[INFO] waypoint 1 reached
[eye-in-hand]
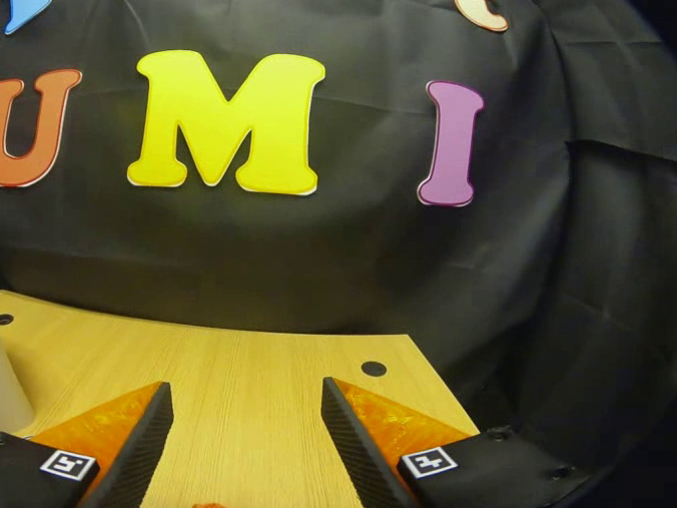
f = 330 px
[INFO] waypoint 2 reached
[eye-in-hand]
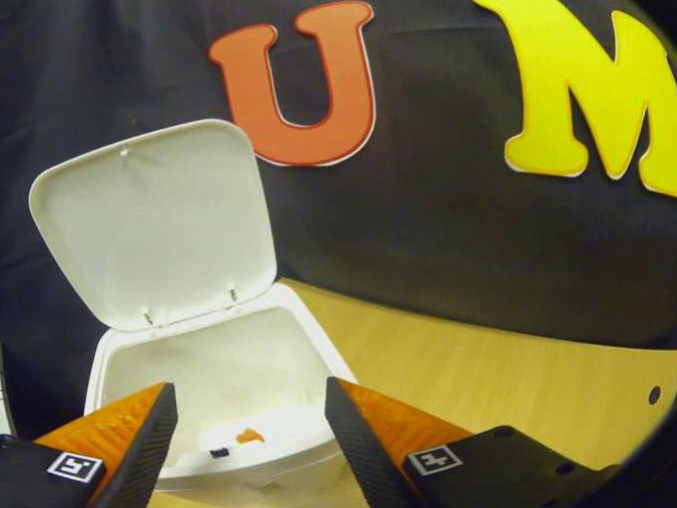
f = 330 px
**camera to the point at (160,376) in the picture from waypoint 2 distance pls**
285 mm.

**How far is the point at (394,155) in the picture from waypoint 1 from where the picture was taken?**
603 mm.

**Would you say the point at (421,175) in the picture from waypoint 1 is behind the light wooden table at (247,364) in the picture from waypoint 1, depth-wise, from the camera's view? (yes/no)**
Yes.

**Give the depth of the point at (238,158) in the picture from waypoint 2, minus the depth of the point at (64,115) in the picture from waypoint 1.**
-166 mm.

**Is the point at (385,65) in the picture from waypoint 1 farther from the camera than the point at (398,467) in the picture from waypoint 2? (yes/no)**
Yes.

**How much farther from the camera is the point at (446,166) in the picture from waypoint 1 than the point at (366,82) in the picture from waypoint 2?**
224 mm.

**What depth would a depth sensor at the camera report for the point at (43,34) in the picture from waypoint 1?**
325 mm.

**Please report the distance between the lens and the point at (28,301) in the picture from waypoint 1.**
485 mm.

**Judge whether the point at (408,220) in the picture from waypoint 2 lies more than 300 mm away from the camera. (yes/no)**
Yes.

